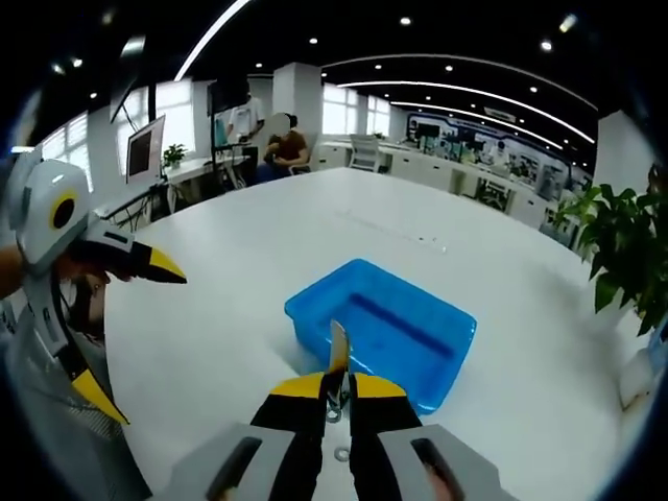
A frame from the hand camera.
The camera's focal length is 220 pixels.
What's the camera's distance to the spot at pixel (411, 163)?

88.9 in

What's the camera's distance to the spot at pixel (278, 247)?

15.9 in

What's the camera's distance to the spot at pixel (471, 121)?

149.9 in

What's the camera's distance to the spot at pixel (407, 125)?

197.3 in

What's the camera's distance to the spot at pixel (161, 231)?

18.7 in

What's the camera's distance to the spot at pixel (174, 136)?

101.8 in

